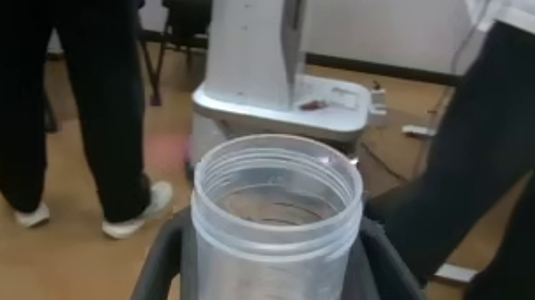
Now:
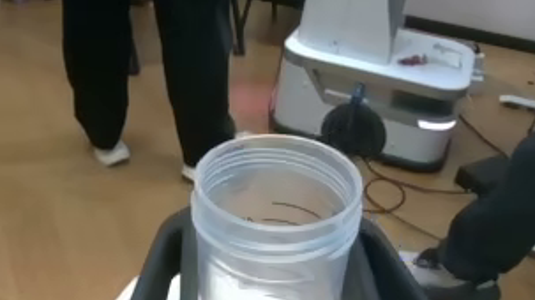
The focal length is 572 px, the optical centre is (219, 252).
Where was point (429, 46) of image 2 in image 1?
[328, 90]
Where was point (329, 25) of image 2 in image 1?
[232, 77]
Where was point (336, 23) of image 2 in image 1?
[238, 75]
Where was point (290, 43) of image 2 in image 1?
[197, 96]
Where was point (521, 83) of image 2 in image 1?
[422, 113]
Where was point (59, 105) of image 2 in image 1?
out of view
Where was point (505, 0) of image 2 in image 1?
[402, 36]
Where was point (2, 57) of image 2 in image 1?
out of view
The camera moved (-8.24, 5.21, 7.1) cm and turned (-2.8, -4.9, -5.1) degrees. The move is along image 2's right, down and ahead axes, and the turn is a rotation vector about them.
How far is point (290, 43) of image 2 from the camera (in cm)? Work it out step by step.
Match in image 1: (197, 96)
Lens distortion: small
Corrected for the turn = (197, 96) rotated by (2.8, 4.9, 5.1) degrees = (261, 66)
Disparity in x = 261 - 290 = -29 px
Pixels from centre = 261 - 219 = 42 px
Depth = (focal length * move right - pixels from centre * move ahead) / disparity = (572 * (-8.24) - 42 * 7.1) / (-29) = (-4713.28 - 298.2) / (-29) = -5011.48 / (-29) = 172.8 cm
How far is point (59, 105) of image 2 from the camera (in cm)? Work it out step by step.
Match in image 1: out of view, so can't triangulate
Depth by eye ≈ 194.1 cm
